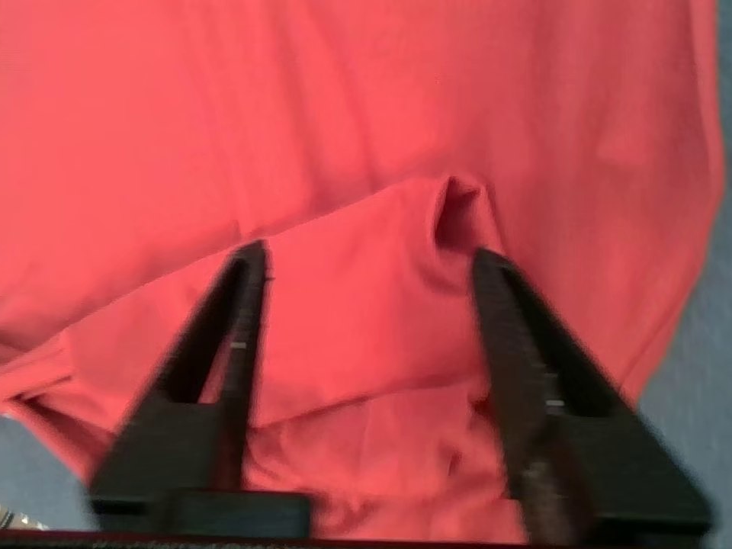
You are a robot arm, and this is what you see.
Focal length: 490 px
Operator: Find the real distance, not the image one, between the point at [595, 78] and the point at [354, 266]. I need it in cm. No need to be exact. Leave out the unit.
Robot: 9
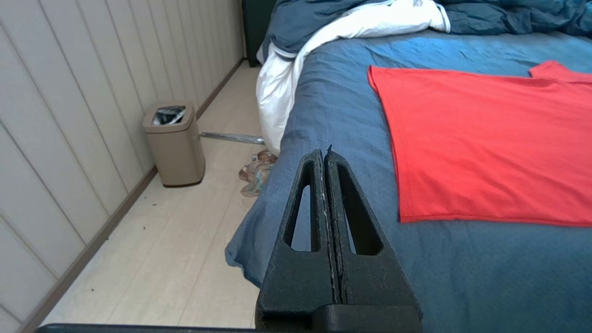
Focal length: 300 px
Operator: Find the real distance, not the image one, between the point at [506, 240] and the bed @ [333, 120]. I need it in cm. No need to be exact. Leave out the unit.
Robot: 30
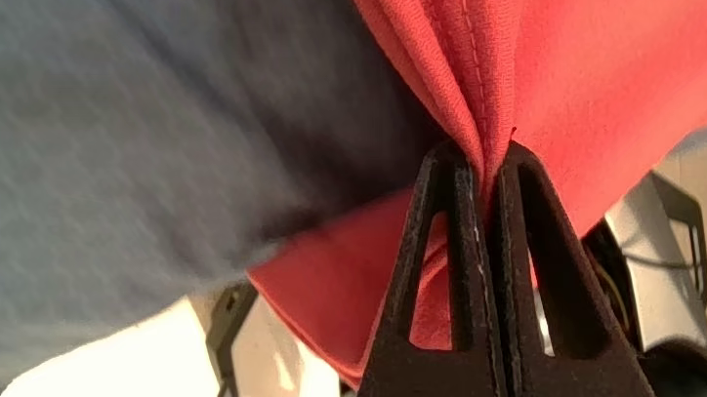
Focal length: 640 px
Operator: Find the real distance, not the image one, between the point at [465, 97] and the point at [603, 254]. I need it in cm. No need to be exact. Leave out the unit.
Robot: 57
